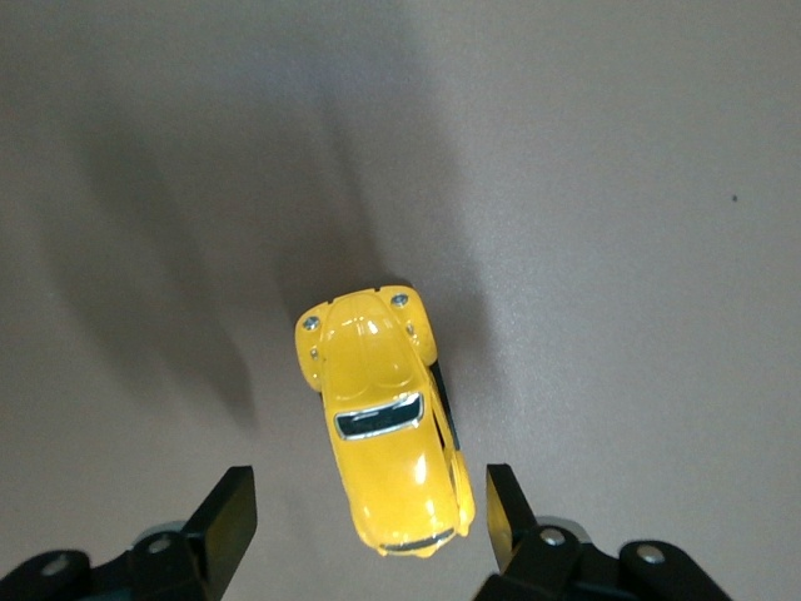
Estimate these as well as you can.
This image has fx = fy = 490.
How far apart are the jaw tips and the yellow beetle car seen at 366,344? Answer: Around 52 mm to the yellow beetle car seen at 366,344.
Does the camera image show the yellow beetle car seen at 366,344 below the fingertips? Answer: No.
